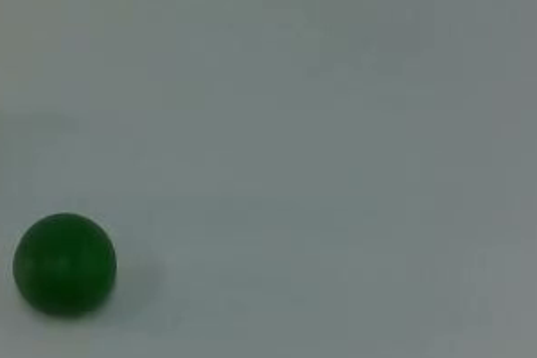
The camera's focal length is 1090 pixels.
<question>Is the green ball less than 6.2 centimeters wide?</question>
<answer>yes</answer>
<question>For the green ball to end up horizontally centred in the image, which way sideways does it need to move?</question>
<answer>right</answer>
